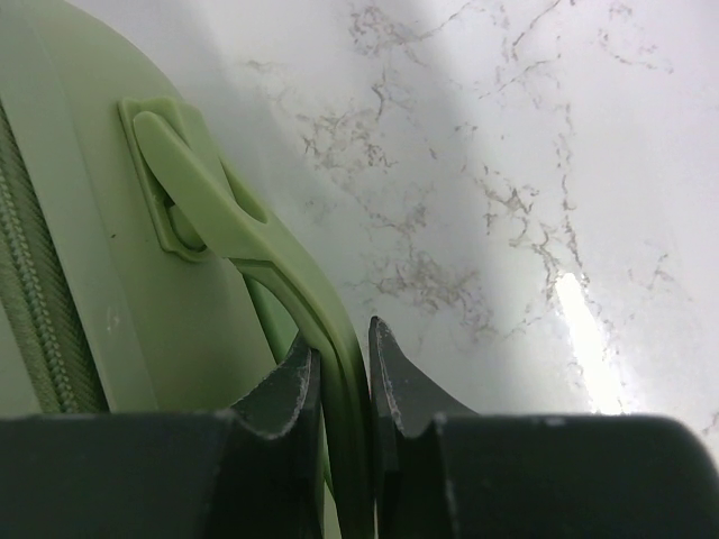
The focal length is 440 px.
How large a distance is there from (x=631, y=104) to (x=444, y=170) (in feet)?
0.22

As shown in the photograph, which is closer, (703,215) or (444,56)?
(703,215)

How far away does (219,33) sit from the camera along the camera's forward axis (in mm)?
196

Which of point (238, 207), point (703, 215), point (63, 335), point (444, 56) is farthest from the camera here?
point (444, 56)

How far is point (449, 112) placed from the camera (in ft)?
0.55

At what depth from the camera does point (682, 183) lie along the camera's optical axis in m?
0.15

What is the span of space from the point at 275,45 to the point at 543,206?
0.13 m

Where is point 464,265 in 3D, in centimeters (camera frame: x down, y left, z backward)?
(-0.2, -4.2, -17.4)

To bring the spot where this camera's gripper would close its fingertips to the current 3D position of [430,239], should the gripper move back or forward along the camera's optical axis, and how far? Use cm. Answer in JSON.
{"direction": "forward", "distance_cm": 2.8}

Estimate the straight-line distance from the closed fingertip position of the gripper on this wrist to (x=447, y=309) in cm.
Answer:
4.9

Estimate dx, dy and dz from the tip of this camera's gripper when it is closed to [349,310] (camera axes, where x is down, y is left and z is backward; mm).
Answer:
(-3, 1, -43)

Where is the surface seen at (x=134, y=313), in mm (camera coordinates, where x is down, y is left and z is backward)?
(9, 45, -89)

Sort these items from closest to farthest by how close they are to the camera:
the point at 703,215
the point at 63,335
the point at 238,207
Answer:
1. the point at 63,335
2. the point at 238,207
3. the point at 703,215

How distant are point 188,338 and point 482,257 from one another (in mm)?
114

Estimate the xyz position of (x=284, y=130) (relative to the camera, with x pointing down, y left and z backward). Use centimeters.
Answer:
(-6.1, 3.2, -19.1)

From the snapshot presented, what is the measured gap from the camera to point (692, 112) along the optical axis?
0.14 meters

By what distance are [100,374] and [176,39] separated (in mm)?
182

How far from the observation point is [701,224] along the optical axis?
14.6cm

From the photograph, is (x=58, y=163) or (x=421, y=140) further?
(x=421, y=140)

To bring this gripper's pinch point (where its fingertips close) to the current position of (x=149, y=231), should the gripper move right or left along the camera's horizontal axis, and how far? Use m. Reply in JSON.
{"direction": "left", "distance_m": 0.046}

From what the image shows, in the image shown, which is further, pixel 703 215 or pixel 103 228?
pixel 703 215

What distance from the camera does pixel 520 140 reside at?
161mm

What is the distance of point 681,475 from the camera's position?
0.03m

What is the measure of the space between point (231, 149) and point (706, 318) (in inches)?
7.81

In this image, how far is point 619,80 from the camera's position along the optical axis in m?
0.15

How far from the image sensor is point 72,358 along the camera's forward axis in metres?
0.08

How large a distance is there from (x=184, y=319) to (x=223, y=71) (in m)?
0.14
